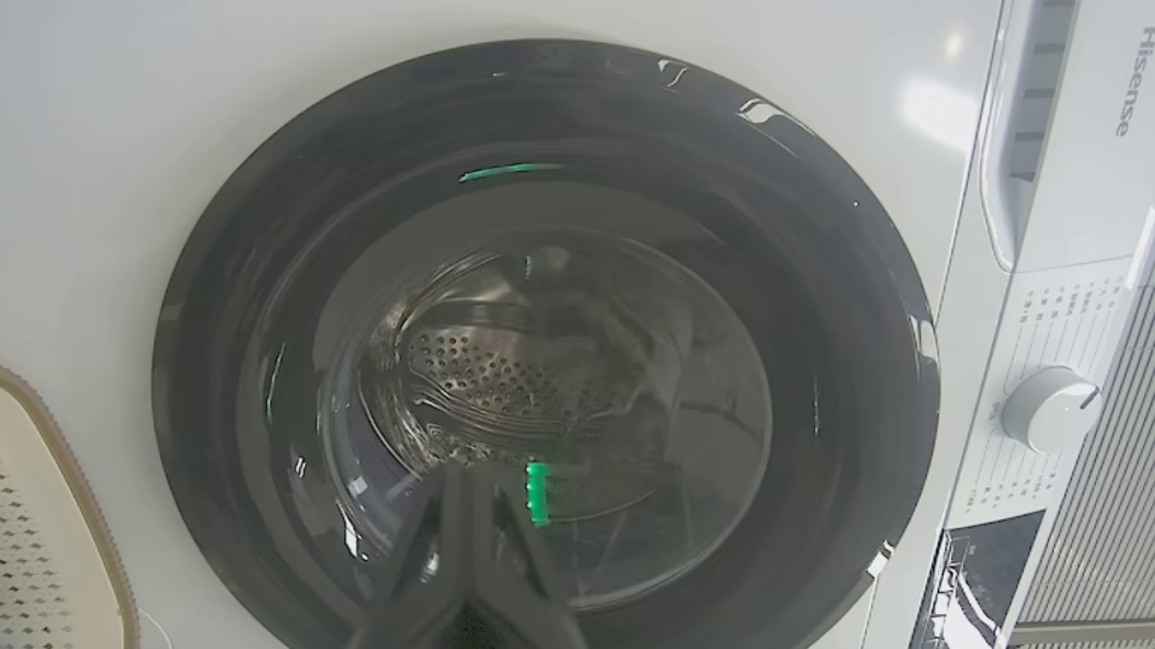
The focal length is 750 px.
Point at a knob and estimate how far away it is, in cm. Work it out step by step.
Position in the image: (1054, 406)
Edges: (1029, 445), (1075, 371)
Size in pixels = √((1075 − 1029)² + (445 − 371)²) = 87 px
Physical size ≈ 5.3 cm
Distance from the camera = focal length × physical size ÷ size in pixels = 750 × 5.3 ÷ 87 = 45.7 cm
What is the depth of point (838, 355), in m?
0.434
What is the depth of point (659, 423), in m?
0.524
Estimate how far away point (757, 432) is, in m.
0.488
